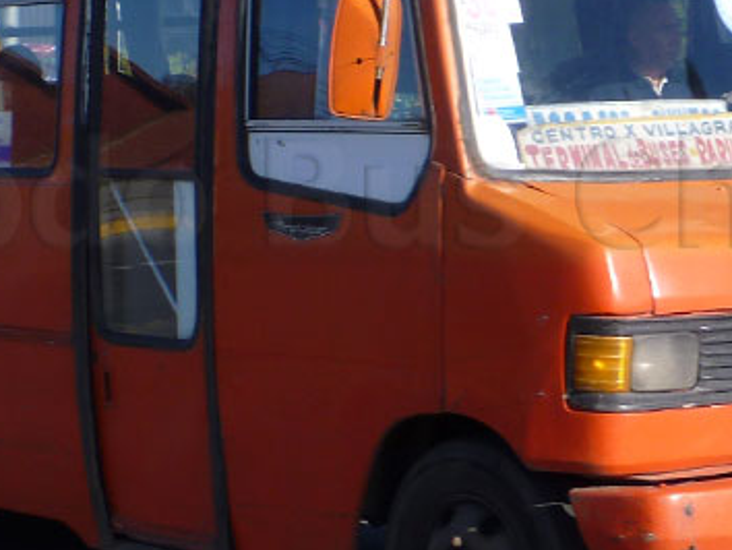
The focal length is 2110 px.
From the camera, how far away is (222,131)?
7138 millimetres

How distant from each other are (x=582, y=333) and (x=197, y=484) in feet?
6.22

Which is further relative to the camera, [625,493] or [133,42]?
[133,42]

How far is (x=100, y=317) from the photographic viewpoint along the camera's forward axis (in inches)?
303

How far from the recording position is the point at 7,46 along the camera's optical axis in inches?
323

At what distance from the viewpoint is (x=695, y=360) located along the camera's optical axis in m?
6.11

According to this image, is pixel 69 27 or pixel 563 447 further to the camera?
pixel 69 27

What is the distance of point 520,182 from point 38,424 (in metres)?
2.53

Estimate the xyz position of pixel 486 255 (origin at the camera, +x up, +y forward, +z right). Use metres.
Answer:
(0.06, 6.25, 0.36)

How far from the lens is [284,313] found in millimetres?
6945

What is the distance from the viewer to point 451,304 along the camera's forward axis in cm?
636

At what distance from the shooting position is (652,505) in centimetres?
600

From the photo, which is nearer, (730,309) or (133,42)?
(730,309)

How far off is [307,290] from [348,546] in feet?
2.74

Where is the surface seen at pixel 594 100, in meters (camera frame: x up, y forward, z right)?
(0.55, 6.62, 0.72)

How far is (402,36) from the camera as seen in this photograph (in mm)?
6488

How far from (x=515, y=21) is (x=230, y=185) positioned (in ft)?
3.86

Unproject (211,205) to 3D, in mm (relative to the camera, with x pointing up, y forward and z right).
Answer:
(236, 7183, -525)

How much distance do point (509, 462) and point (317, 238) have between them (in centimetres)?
101

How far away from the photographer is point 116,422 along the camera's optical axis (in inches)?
302

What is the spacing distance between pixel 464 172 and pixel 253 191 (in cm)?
95
